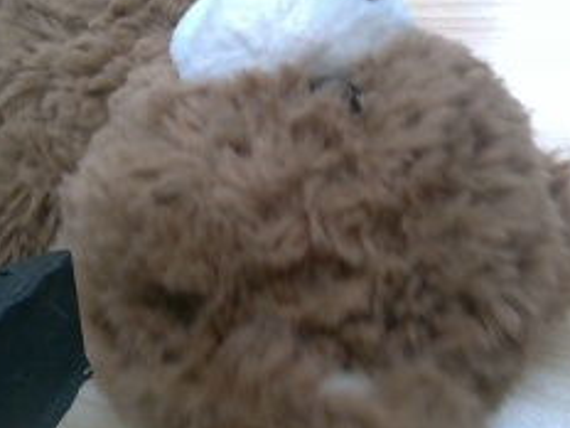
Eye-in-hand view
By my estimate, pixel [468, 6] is thirty-one centimetres from the camera.
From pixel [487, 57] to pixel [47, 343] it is twenty-six centimetres.
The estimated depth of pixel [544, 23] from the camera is twenty-eight centimetres.
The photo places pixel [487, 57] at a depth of twenty-seven centimetres.
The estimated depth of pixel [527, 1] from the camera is thirty centimetres.
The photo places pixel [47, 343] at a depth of eight centimetres.
